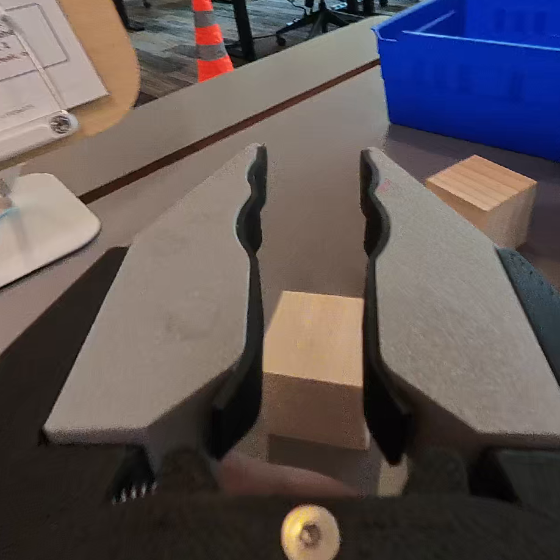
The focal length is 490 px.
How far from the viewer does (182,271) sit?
3.56 inches

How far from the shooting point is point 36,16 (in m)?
0.310

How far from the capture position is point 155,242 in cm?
9.7

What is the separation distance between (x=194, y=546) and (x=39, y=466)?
0.078 feet

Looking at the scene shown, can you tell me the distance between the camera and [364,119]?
512 millimetres

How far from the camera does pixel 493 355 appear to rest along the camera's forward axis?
7.4cm

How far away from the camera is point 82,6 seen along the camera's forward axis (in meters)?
0.325

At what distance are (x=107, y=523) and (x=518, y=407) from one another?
5.2cm

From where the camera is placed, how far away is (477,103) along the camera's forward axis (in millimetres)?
412

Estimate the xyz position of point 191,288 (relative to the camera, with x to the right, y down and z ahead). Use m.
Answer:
(-0.015, 0.000, 0.088)

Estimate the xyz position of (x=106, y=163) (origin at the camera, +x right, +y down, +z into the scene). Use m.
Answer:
(-0.180, -0.127, 0.513)

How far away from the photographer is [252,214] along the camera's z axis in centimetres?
10.6

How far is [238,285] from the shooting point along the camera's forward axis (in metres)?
0.088

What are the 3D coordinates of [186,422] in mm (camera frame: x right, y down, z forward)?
(-12, 18, 71)
